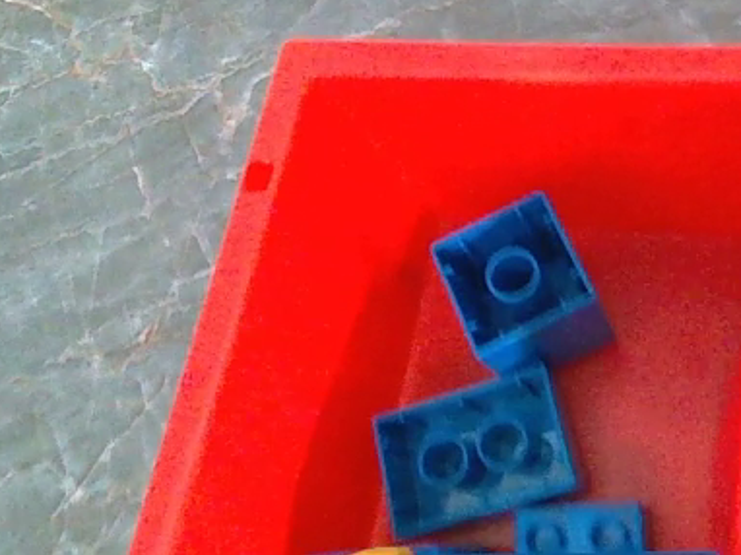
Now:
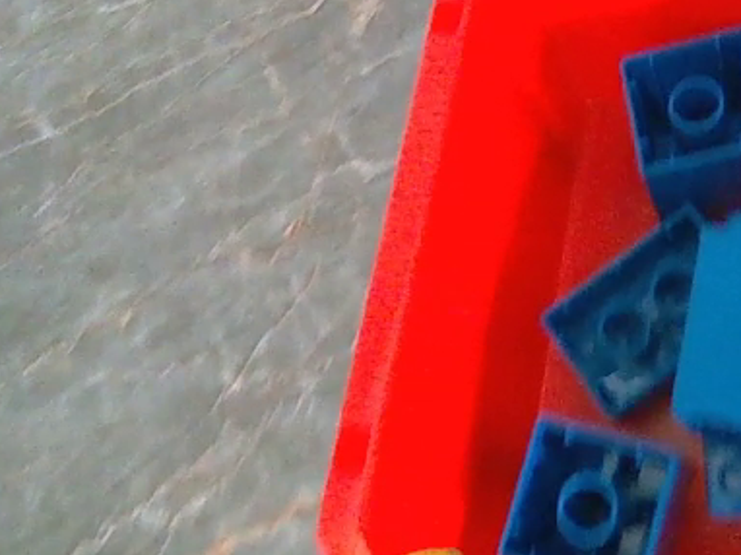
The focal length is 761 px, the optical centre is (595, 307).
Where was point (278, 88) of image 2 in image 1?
[143, 188]
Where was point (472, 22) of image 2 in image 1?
[283, 180]
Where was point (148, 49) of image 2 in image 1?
[15, 139]
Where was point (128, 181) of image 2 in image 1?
out of view
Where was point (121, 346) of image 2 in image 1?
out of view
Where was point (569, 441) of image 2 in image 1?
out of view
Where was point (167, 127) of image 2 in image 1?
[28, 221]
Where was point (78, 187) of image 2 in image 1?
out of view
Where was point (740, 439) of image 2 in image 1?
out of view
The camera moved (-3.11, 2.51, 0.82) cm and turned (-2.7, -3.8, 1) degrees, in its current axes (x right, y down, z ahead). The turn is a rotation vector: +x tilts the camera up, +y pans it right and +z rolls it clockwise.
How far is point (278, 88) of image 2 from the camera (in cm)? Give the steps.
In image 1: (143, 188)
Lens distortion: small
Corrected for the turn = (143, 188) rotated by (2.7, 3.8, -1) degrees = (203, 163)
Disparity in x = 203 - 278 = -75 px
Pixels from centre = 203 - 595 = -392 px
Depth = (focal length × move right - pixels from centre × move ahead) / disparity = (761 × (-3.11) - (-392) × 0.82) / (-75) = (-2366.71 - (-321.44)) / (-75) = -2045.27 / (-75) = 27.3 cm
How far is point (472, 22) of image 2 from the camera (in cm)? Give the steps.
In image 1: (283, 180)
Lens distortion: small
Corrected for the turn = (283, 180) rotated by (2.7, 3.8, -1) degrees = (336, 151)
Disparity in x = 336 - 472 = -136 px
Pixels from centre = 336 - 595 = -259 px
Depth = (focal length × move right - pixels from centre × move ahead) / disparity = (761 × (-3.11) - (-259) × 0.82) / (-136) = (-2366.71 - (-212.38)) / (-136) = -2154.33 / (-136) = 15.8 cm
